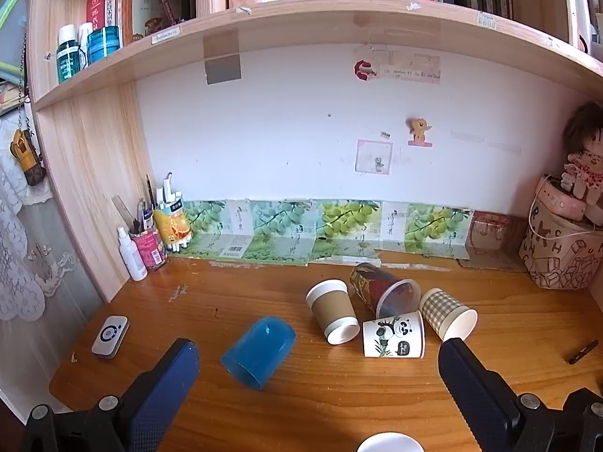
Someone facing the camera is told to glance toward the panda cup at (393, 335). With 12 o'clock straight ahead, should they glance nearer 3 o'clock or 9 o'clock?
9 o'clock
Looking from the camera, where would a wedge on the blue plastic cup at (259, 350) stop it from drifting sideways into the panda cup at (393, 335), right or left?
right
Between the brown sleeved cup at (332, 312) and the checked cup at (448, 320), which has the larger pixel column number, counting from the image's left edge: the checked cup at (448, 320) or the brown sleeved cup at (332, 312)?
the checked cup
If the image were mirrored left-to-right, which side would the checked cup at (448, 320) be on relative to the brown sleeved cup at (332, 312), left or right?
left
